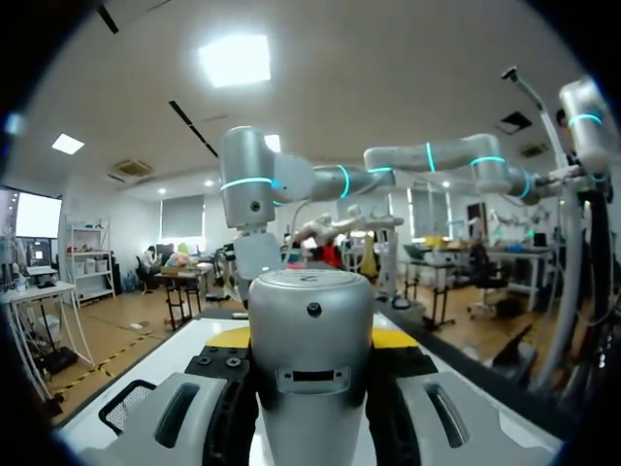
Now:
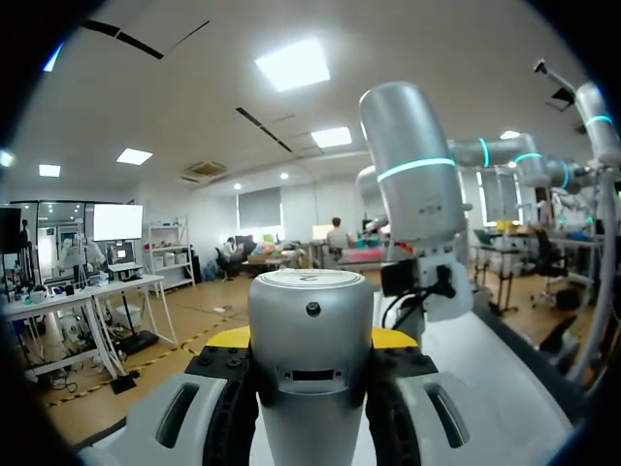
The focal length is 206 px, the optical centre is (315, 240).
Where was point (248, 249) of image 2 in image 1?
[165, 259]
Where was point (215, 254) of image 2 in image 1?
[136, 264]
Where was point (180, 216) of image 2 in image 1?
[104, 218]
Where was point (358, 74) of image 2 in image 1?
[300, 78]
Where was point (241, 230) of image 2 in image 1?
[162, 239]
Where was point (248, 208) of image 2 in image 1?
[171, 215]
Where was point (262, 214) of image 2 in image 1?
[184, 222]
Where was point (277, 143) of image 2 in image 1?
[204, 145]
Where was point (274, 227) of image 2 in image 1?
[195, 238]
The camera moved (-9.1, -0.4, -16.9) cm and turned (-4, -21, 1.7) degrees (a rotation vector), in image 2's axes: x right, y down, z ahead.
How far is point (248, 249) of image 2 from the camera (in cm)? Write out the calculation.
In image 1: (165, 259)
Lens distortion: too large to triangulate
Depth by eye ≈ 508.0 cm
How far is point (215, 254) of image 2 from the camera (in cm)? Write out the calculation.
In image 1: (136, 264)
Lens distortion: too large to triangulate
Depth by eye ≈ 513.7 cm
